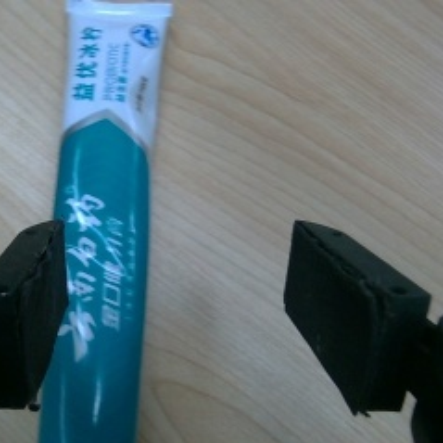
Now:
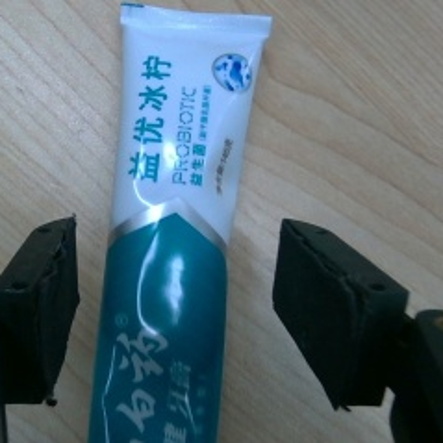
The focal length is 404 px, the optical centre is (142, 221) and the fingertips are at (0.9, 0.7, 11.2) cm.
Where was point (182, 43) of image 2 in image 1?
[108, 20]
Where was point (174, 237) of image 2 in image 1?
[106, 135]
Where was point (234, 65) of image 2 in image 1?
[146, 31]
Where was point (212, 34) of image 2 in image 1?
[129, 15]
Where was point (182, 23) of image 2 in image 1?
[108, 9]
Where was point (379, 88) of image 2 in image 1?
[255, 52]
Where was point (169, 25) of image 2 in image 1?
[99, 11]
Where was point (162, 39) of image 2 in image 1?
[95, 19]
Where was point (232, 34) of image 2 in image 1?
[144, 15]
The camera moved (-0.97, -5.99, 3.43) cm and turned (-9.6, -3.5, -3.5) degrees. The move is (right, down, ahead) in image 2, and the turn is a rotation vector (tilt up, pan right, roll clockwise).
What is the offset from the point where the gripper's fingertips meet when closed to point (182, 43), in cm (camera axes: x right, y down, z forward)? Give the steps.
Same point in image 1: (108, 20)
Lens distortion: small
Corrected for the turn = (108, 20) rotated by (9.6, 3.5, 3.5) degrees = (146, -74)
Disparity in y = -74 - 43 = -117 px
Pixels from centre = -74 - 221 = -295 px
Depth = (focal length × move down - pixels from centre × move ahead) / disparity = (404 × (-5.99) - (-295) × 3.43) / (-117) = (-2419.96 - (-1011.85)) / (-117) = -1408.11 / (-117) = 12.0 cm
Right of the camera = (x - centre x) × depth / focal length = (182 - 142) × 12.0 / 404 = 1.2 cm
Down from the camera = (y - centre y) × depth / focal length = (43 - 221) × 12.0 / 404 = -5.3 cm
Offset = (right, down, depth) - fingertips = (1.2, -5.3, 12.0) - (0.9, 0.7, 11.2) = (0.3, -6.0, 0.8) cm
Would closing now pinch that exact spot? no
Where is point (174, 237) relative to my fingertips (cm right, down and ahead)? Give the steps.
Same point in image 1: (106, 135)
Lens distortion: small
Corrected for the turn = (106, 135) rotated by (9.6, 3.5, 3.5) degrees = (137, 60)
Disparity in y = 60 - 237 = -177 px
Pixels from centre = 60 - 221 = -161 px
Depth = (focal length × move down - pixels from centre × move ahead) / disparity = (404 × (-5.99) - (-161) × 3.43) / (-177) = (-2419.96 - (-552.23)) / (-177) = -1867.73 / (-177) = 10.6 cm
Right of the camera = (x - centre x) × depth / focal length = (174 - 142) × 10.6 / 404 = 0.8 cm
Down from the camera = (y - centre y) × depth / focal length = (237 - 221) × 10.6 / 404 = 0.4 cm
Offset = (right, down, depth) - fingertips = (0.8, 0.4, 10.6) - (0.9, 0.7, 11.2) = (-0.1, -0.3, -0.6) cm
Would closing now pinch that exact spot? yes
